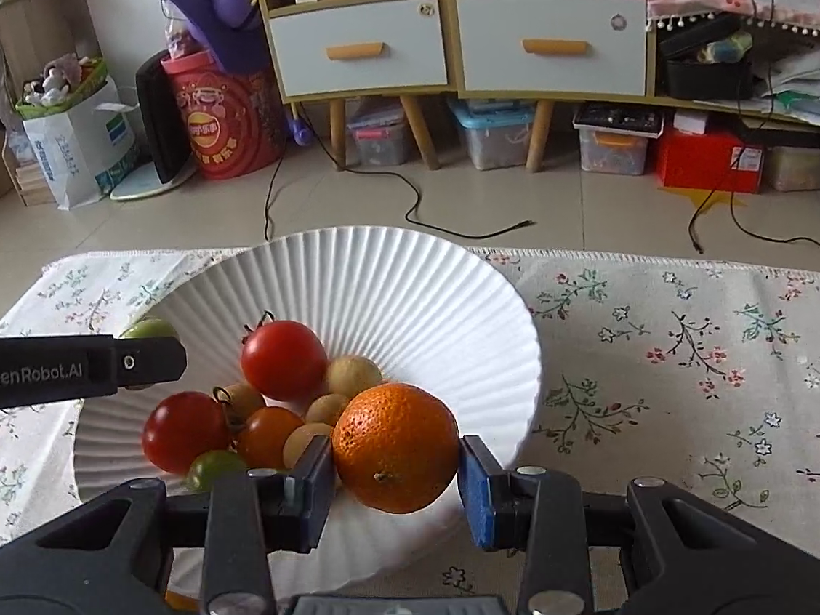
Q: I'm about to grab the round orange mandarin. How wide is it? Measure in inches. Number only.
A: 1.3
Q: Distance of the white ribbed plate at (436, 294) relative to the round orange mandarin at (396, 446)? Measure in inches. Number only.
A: 5.7
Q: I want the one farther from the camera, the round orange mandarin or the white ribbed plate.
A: white ribbed plate
